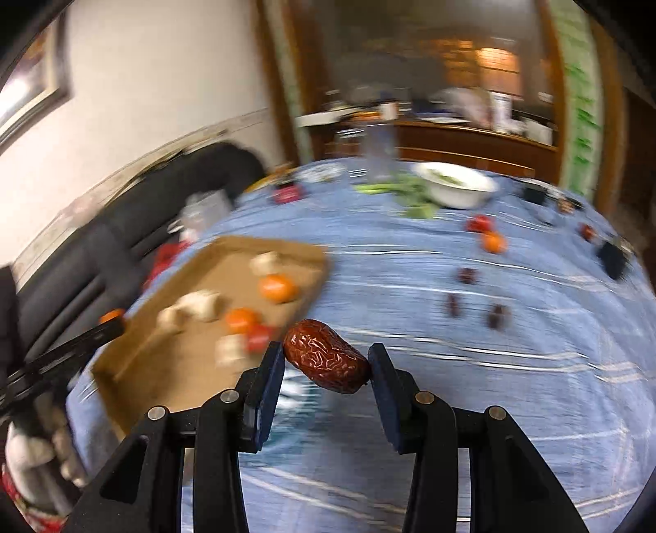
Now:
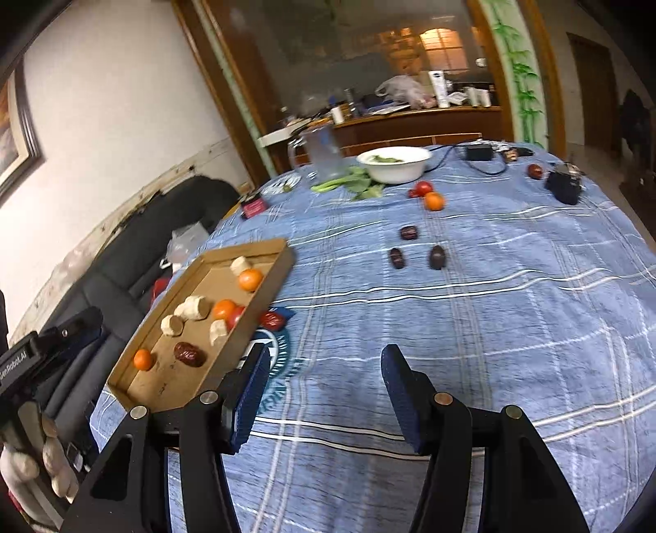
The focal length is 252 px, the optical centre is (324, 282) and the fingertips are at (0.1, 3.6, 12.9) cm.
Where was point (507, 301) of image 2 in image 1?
[551, 383]
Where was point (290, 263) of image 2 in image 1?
[325, 277]
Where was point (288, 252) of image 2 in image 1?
[324, 262]
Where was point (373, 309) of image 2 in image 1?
[418, 364]
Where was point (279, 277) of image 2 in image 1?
[311, 292]
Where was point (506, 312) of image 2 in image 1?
[548, 395]
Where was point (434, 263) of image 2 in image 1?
[490, 321]
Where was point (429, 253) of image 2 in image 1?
[485, 307]
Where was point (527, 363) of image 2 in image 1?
[555, 453]
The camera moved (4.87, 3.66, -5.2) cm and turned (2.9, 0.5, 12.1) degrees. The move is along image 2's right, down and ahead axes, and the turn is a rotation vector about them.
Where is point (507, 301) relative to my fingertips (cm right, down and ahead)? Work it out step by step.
Match in image 1: (551, 383)
Lens distortion: too large to triangulate
Estimated depth ≈ 19.8 cm
Right of the camera ≈ 17.9 cm
Down from the camera ≈ 1.8 cm
From the fingertips = (right, down, depth) − fingertips = (17.9, 1.8, 19.8) − (0.1, 3.6, 12.9) = (17.8, -1.8, 6.9) cm
Would closing now pinch that exact spot? no
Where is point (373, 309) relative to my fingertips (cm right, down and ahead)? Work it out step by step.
Match in image 1: (418, 364)
Lens distortion: too large to triangulate
Estimated depth ≈ 25.4 cm
Right of the camera = (x − centre x) × depth / focal length = (373 − 324) × 25.4 / 252 = 4.9 cm
Down from the camera = (y − centre y) × depth / focal length = (309 − 282) × 25.4 / 252 = 2.7 cm
From the fingertips = (right, down, depth) − fingertips = (4.9, 2.7, 25.4) − (0.1, 3.6, 12.9) = (4.8, -0.9, 12.5) cm
Would closing now pinch that exact spot? no
